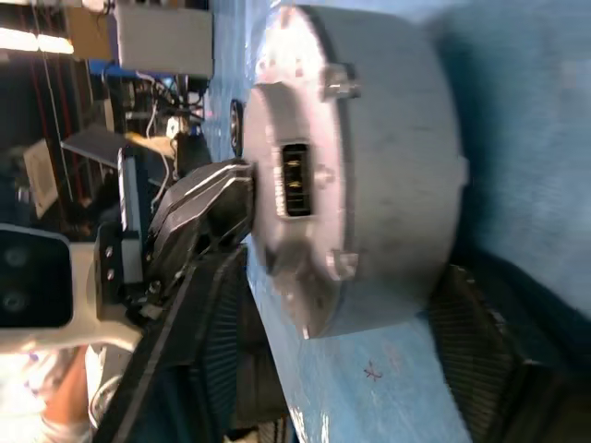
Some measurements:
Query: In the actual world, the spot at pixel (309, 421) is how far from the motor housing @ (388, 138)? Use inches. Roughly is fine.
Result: 7 in
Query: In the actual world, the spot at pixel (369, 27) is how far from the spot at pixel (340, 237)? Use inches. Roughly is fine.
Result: 2 in
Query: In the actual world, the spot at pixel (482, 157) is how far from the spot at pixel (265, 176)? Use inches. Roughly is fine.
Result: 2 in
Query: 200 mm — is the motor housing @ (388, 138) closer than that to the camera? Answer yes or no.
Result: Yes
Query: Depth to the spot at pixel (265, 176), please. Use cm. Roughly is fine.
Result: 10 cm
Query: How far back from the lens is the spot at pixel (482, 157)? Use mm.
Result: 79 mm
